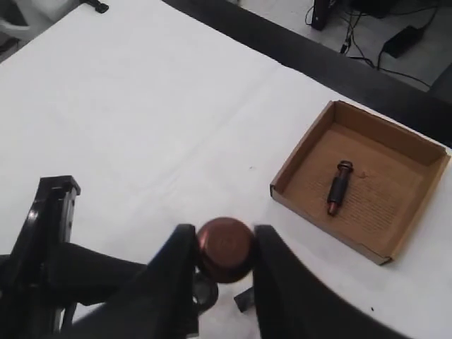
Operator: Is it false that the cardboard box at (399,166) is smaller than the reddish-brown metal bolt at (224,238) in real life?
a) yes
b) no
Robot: a
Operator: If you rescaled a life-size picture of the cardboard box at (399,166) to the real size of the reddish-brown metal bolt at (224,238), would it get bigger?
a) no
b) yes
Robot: a
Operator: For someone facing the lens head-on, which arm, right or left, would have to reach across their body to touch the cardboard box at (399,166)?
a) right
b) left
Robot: a
